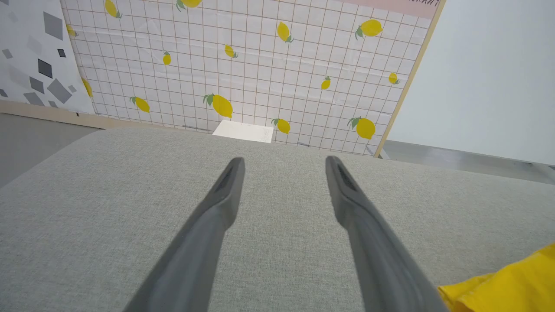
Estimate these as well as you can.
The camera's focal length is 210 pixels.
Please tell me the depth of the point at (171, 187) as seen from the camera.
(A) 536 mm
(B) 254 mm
(B)
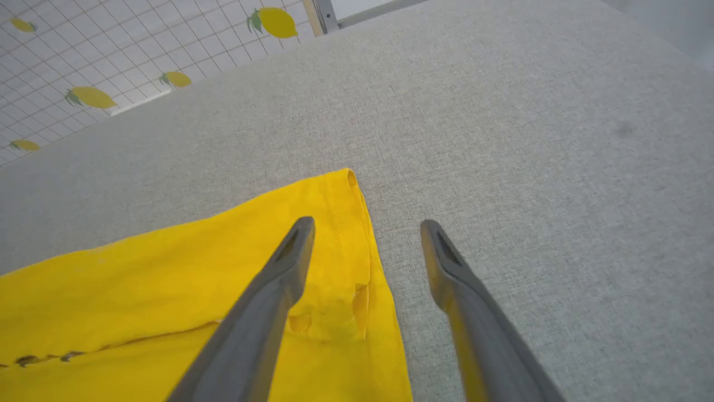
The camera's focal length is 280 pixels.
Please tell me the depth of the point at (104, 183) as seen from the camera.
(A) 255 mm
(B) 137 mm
(A)
